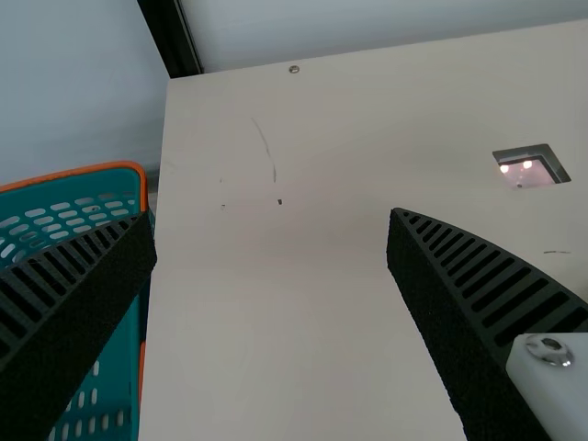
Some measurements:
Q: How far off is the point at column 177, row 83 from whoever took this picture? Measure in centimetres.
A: Approx. 47.0 centimetres.
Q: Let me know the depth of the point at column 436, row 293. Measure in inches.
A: Approx. 3.4 inches.
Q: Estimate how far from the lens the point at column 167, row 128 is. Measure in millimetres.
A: Approx. 430 millimetres.
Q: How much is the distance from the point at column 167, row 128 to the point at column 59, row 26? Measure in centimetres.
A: Approx. 18.9 centimetres.
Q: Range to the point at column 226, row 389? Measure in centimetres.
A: Approx. 28.1 centimetres.
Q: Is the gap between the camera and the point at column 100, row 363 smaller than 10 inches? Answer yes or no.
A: No.
